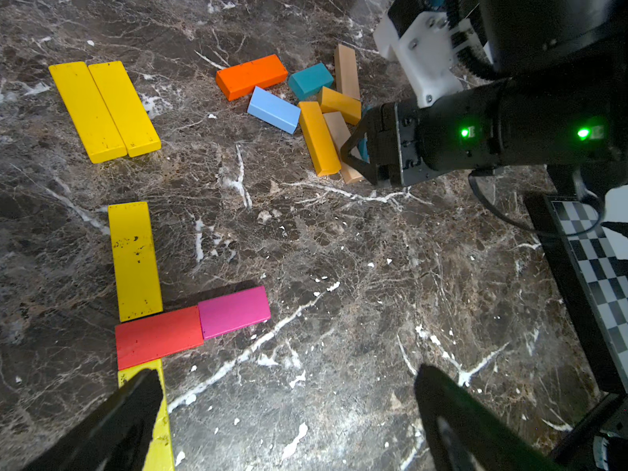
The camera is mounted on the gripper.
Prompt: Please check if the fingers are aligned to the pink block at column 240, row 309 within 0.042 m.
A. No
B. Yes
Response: A

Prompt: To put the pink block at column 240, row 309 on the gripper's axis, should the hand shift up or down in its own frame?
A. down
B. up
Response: A

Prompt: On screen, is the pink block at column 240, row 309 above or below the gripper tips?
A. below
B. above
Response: B

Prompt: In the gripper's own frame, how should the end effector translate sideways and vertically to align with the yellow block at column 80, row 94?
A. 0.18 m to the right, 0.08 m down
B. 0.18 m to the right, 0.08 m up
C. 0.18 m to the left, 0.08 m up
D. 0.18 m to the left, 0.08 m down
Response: C

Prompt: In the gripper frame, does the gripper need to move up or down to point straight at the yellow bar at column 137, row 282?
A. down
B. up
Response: A

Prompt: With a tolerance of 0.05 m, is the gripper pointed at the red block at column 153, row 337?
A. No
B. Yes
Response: A

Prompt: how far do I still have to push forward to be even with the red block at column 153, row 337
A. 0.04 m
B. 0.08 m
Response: B

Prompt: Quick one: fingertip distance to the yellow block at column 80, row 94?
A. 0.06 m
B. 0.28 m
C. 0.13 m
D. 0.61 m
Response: B

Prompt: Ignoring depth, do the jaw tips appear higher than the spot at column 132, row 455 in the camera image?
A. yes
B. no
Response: A

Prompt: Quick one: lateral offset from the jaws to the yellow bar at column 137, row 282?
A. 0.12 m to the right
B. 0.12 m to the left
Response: B

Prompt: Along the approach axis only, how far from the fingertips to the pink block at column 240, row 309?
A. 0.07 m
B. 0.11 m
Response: B

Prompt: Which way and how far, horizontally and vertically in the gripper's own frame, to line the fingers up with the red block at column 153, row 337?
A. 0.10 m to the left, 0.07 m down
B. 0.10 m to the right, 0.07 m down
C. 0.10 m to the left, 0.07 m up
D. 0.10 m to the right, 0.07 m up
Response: A

